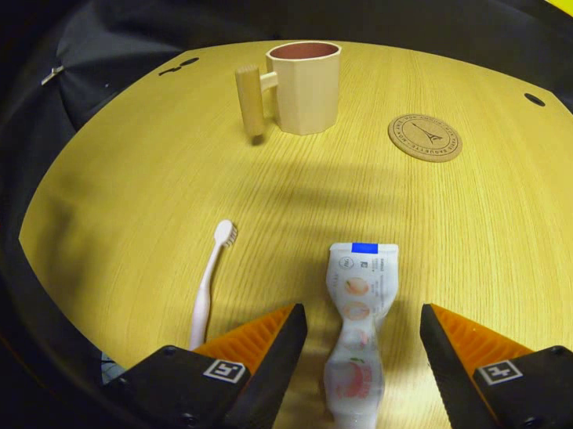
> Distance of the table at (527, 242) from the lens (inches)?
5.8in
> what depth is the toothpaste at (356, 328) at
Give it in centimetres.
12.6cm
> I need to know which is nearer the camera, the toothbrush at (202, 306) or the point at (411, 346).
the point at (411, 346)
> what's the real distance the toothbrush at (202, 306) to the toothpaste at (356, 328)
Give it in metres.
0.107m
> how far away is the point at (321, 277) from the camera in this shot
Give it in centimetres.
17.3cm
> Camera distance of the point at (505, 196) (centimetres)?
17.8cm
